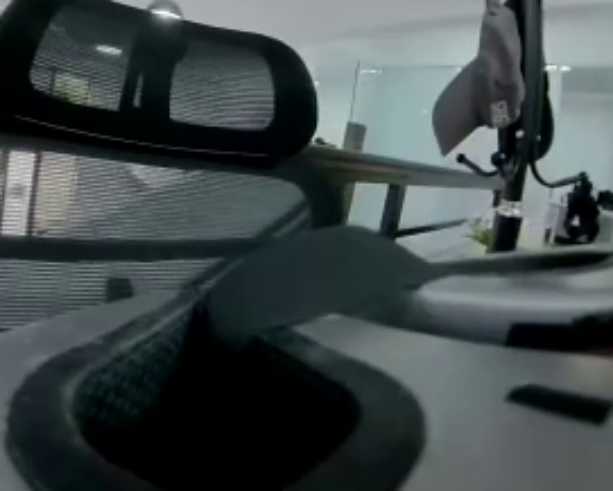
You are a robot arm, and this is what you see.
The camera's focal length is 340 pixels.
The chair at (125, 148) sits 302 millimetres from the camera.
In terms of distance to the camera, between the spot at pixel (249, 157) and the spot at pixel (116, 238) the larger belongs to the spot at pixel (249, 157).
Comparing how far the spot at pixel (252, 64) and the spot at pixel (3, 272) are from the camera, the farther is the spot at pixel (252, 64).
